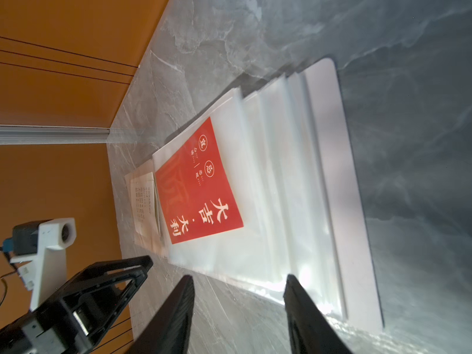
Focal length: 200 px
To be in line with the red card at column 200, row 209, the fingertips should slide 41 mm to the left.
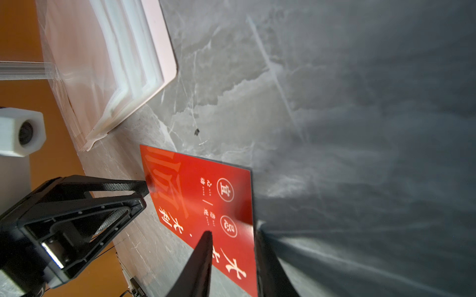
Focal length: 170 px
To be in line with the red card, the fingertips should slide 25 mm to the left.
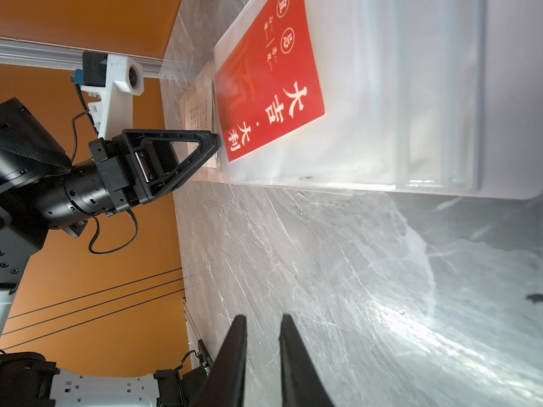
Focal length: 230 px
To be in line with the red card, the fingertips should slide 3 mm to the right.
